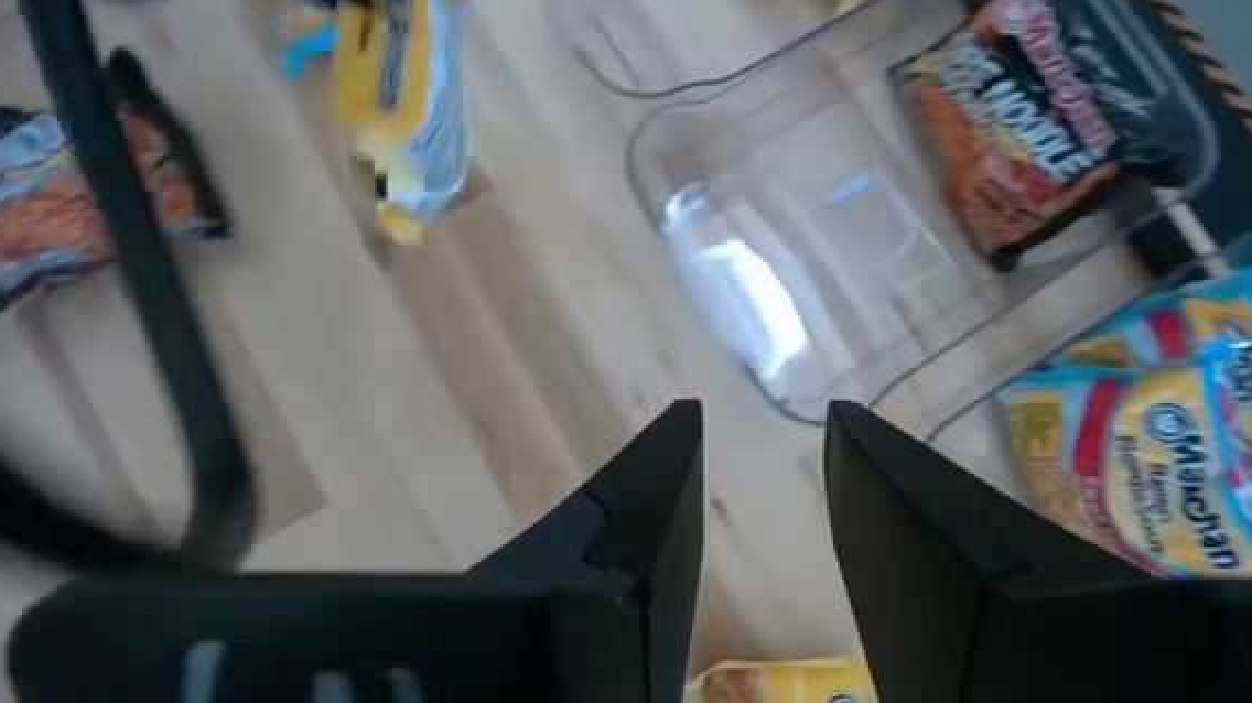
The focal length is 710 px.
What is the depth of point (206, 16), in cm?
44.1
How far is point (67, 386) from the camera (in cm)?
40.6
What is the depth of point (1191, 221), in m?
0.425
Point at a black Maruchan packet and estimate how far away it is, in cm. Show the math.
Pixel: (1032, 104)
Opposite edges: (978, 9), (1085, 214)
Size in the image = sqrt((1085 - 978)^2 + (214 - 9)^2) = 231 px
Actual size ≈ 12.2 cm
Distance from the camera = focal length * actual size / size in the image = 710 * 12.2 / 231 = 37.5 cm
